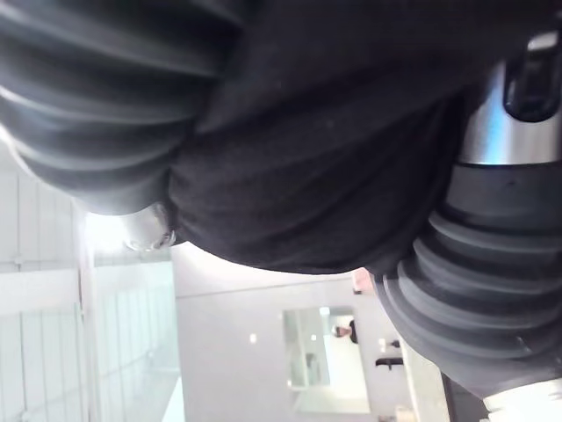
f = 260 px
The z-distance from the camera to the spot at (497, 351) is 11 cm.
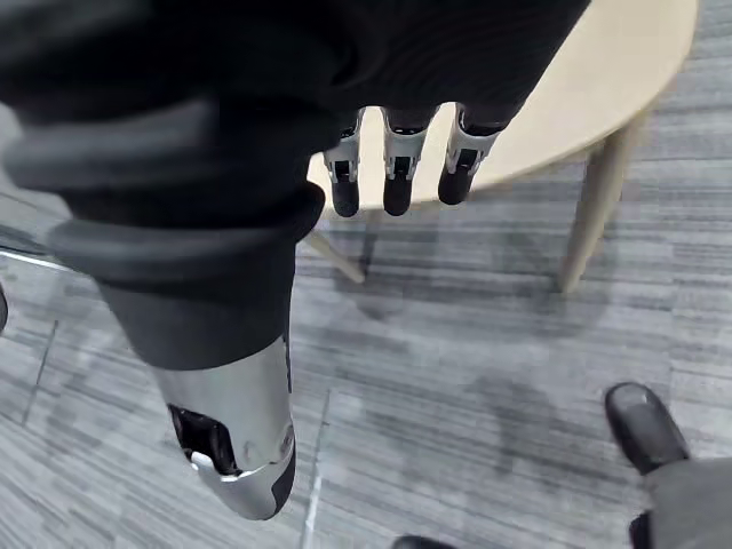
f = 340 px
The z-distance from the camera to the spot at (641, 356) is 51 cm.
